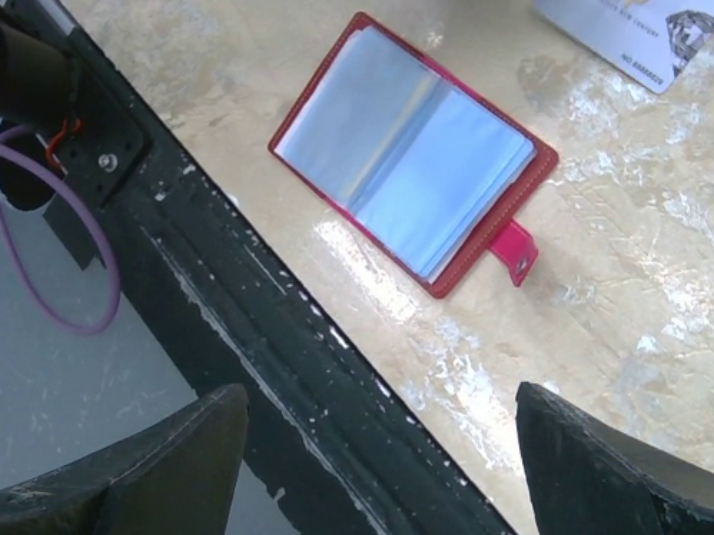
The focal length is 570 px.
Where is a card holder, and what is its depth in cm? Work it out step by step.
Location: (407, 156)
Endpoints: (372, 238), (477, 96)
Size in the image = √((477 - 372)² + (238 - 96)²) = 177 px
Real size ≈ 9.8 cm
Depth = focal length · real size / size in the image = 570 · 9.8 / 177 = 31.6 cm
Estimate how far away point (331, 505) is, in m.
0.355
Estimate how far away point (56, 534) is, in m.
0.065
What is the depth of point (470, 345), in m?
0.325
